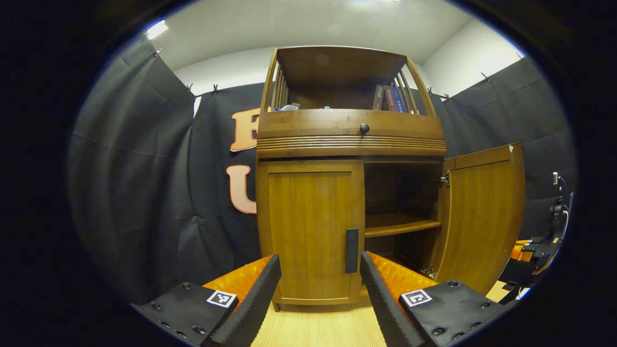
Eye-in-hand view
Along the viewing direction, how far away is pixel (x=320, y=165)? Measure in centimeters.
About 40.9 cm
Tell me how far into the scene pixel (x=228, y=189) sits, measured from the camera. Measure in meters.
About 0.947 m
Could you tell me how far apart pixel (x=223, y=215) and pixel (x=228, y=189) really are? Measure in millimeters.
About 194 mm
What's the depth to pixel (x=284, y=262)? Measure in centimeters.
About 40.0 cm
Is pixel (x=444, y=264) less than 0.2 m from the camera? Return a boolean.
False
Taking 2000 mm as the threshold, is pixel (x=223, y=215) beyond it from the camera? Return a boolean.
False
